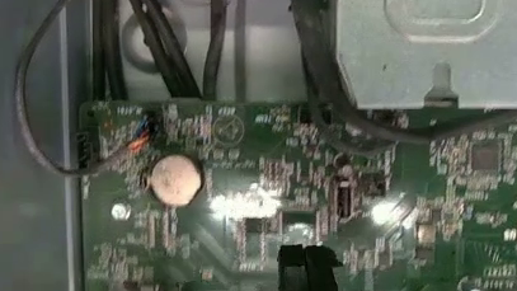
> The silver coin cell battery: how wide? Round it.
approximately 2 centimetres
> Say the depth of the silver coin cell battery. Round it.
approximately 20 centimetres
